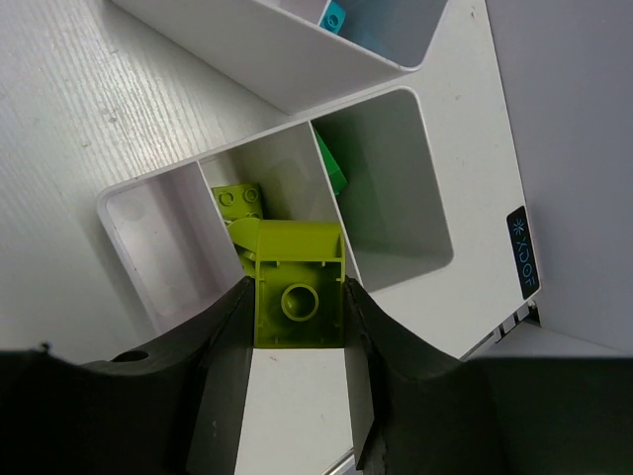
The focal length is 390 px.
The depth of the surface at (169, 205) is 26 centimetres.
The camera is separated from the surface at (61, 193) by 23 centimetres.
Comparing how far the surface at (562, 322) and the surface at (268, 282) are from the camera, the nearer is the surface at (268, 282).
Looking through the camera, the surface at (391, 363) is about 7 centimetres away.
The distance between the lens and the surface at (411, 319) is 38 centimetres.
